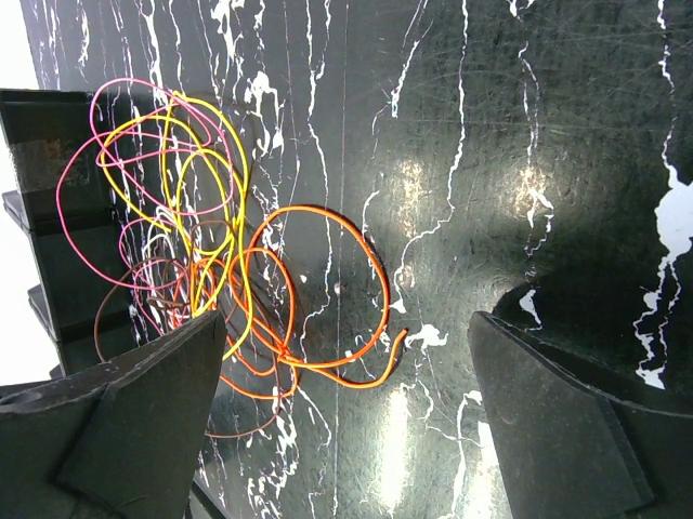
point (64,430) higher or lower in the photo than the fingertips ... Lower.
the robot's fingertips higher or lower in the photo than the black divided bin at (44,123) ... Lower.
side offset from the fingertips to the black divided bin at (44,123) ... 0.272 meters to the left.
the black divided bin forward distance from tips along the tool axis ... 0.259 meters.
